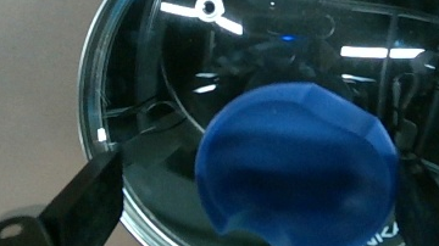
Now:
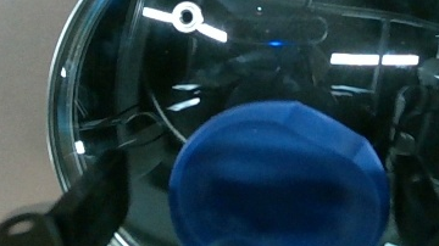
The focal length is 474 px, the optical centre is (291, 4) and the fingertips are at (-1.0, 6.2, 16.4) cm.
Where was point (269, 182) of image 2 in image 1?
[287, 159]
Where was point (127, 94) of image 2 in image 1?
[147, 85]
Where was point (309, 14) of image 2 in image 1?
[319, 8]
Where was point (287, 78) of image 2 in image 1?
[302, 65]
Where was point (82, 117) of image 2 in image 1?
[105, 106]
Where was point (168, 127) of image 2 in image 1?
[186, 115]
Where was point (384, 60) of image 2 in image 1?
[392, 52]
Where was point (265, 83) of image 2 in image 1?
[282, 70]
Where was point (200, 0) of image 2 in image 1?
out of view
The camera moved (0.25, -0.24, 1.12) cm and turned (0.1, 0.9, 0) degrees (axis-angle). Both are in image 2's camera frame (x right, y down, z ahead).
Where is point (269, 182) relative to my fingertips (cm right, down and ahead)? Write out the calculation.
In image 1: (287, 159)
Lens distortion: small
Corrected for the turn = (287, 159) rotated by (-0.1, -0.9, 0) degrees = (280, 160)
Parallax in y = 160 - 182 = -22 px
Pixels from centre = 160 - 4 = 156 px
Depth = (focal length · move down - pixels from centre · move ahead) / parallax = (474 · (-0.24) - 156 · 1.12) / (-22) = (-113.76 - 174.72) / (-22) = -288.48 / (-22) = 13.1 cm
Right of the camera = (x - centre x) · depth / focal length = (269 - 291) · 13.1 / 474 = -0.6 cm
Down from the camera = (y - centre y) · depth / focal length = (182 - 4) · 13.1 / 474 = 4.9 cm
From the fingertips = (right, down, depth) - fingertips = (-0.6, 4.9, 13.1) - (-1.0, 6.2, 16.4) = (0.4, -1.3, -3.3) cm
If I closed now, would that point be between the fingertips? maybe
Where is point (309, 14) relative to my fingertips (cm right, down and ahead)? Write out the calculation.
In image 1: (319, 8)
Lens distortion: small
Corrected for the turn = (319, 8) rotated by (-0.1, -0.9, 0) degrees = (312, 9)
Parallax in y = 9 - 14 = -5 px, too small to triangulate
Depth by eye ≈ 19.9 cm
Right of the camera = (x - centre x) · depth / focal length = (309 - 291) · 19.9 / 474 = 0.8 cm
Down from the camera = (y - centre y) · depth / focal length = (14 - 4) · 19.9 / 474 = 0.4 cm
From the fingertips = (right, down, depth) - fingertips = (0.8, 0.4, 19.9) - (-1.0, 6.2, 16.4) = (1.8, -5.8, 3.5) cm
If I closed now, would that point be between the fingertips? no
